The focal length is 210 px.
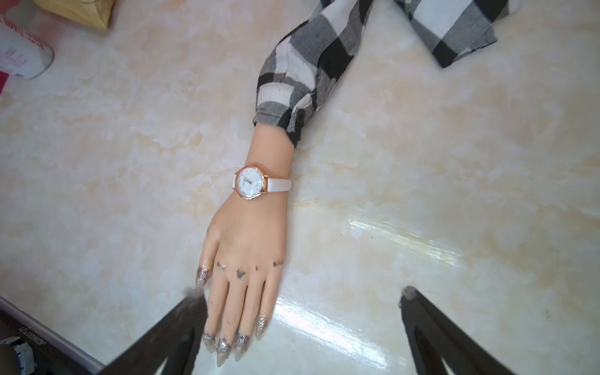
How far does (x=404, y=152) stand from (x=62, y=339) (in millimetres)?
458

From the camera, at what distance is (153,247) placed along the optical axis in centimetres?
25.9

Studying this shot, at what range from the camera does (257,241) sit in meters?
0.20

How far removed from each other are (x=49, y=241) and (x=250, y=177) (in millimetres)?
322

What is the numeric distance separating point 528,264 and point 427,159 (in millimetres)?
124

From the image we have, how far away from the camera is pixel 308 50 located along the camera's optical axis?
21.1 cm

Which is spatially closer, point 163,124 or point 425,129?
point 425,129

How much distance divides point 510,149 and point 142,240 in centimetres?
42.3

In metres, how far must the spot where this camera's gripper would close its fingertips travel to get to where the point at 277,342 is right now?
0.16

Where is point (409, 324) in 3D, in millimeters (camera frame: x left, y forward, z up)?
(-51, 97, -60)

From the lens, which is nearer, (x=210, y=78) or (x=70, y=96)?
(x=210, y=78)

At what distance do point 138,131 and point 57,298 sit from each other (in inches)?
8.96

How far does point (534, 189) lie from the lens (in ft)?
0.66

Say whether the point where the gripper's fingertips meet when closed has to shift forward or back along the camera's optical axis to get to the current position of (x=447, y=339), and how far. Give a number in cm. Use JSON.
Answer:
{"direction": "back", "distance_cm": 2.6}

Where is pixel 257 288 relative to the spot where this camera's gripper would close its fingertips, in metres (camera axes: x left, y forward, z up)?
(0.041, 0.109, -0.044)

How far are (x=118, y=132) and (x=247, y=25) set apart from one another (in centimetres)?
22.5

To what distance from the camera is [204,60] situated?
0.936 ft

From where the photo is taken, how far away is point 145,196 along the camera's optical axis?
27.0 cm

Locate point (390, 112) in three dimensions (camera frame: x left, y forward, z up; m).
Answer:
(-0.102, 0.235, 0.076)

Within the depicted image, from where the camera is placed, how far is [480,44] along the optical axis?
0.714 ft

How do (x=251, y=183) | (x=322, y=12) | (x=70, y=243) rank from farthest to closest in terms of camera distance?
(x=70, y=243) → (x=322, y=12) → (x=251, y=183)

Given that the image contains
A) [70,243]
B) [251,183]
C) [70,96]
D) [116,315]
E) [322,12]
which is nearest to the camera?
[251,183]

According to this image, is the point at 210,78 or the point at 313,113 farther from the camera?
the point at 210,78

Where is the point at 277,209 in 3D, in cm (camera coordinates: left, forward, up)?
(2.2, 20.9, -2.3)

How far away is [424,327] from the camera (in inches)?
3.22

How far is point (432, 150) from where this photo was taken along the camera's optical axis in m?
0.22

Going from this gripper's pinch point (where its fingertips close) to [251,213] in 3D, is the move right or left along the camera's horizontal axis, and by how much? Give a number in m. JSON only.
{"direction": "left", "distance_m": 0.047}
